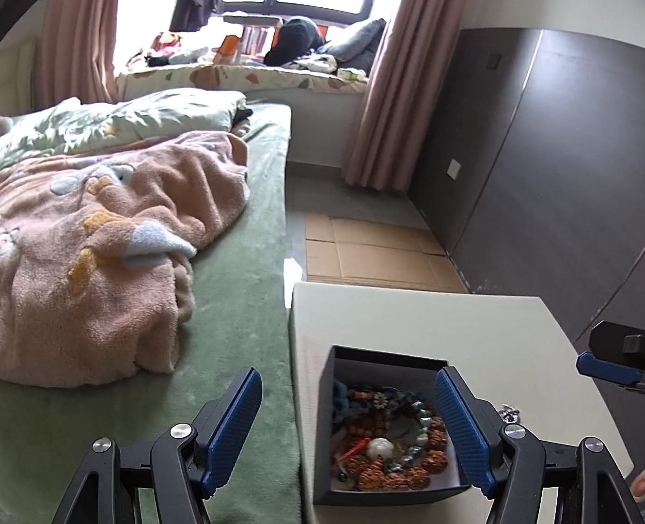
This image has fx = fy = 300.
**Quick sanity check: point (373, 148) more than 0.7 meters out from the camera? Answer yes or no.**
yes

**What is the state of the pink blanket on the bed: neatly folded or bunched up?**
Bunched up

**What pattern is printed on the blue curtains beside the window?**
The curtains beside the window are pink rather than blue, and they appear plain.

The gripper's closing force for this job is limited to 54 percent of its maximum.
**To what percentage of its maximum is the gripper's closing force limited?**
The gripper's closing force is limited to 54 percent of its maximum.

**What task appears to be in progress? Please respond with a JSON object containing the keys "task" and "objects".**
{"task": "handling jewellery at a small table", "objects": ["beaded jewellery", "box", "table"]}

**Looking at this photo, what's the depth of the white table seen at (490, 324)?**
Its depth is about 0.363 meters.

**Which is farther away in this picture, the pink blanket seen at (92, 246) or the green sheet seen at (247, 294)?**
The green sheet, by depth.

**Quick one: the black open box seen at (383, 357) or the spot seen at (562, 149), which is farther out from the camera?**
The farther one is the spot seen at (562, 149).

